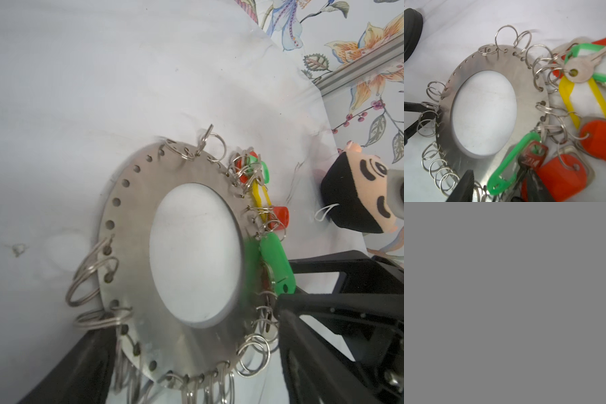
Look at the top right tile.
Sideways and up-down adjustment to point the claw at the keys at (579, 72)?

5.9 centimetres to the right and 6.4 centimetres up

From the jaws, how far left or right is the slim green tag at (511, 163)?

1.0 centimetres to the right

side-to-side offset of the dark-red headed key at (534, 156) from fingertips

2.5 centimetres to the right

